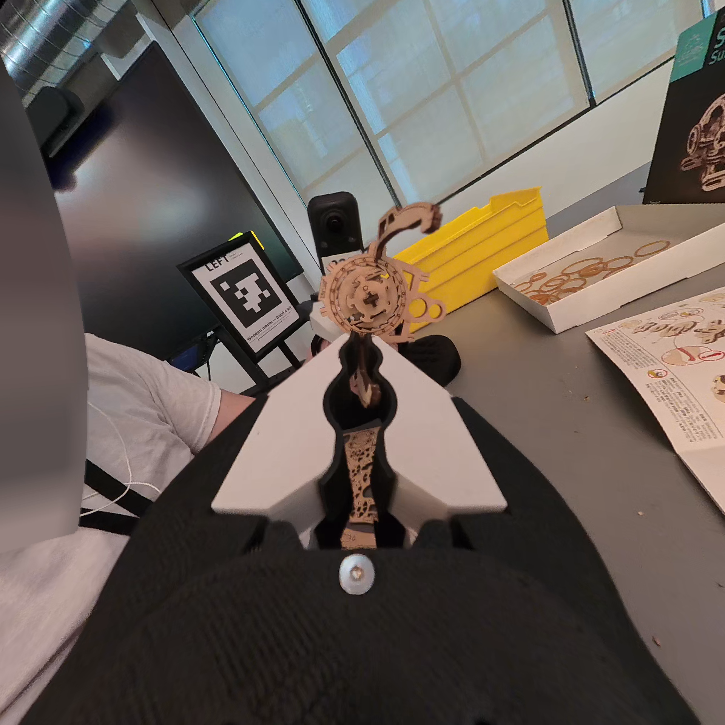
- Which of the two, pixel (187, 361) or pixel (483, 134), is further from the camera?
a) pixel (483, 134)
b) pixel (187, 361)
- a
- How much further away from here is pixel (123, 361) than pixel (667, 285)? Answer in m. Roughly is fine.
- 0.1 metres
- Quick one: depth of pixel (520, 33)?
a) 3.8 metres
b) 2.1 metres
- b
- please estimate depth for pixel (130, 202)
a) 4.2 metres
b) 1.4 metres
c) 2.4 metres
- b
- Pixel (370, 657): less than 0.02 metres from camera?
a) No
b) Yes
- a
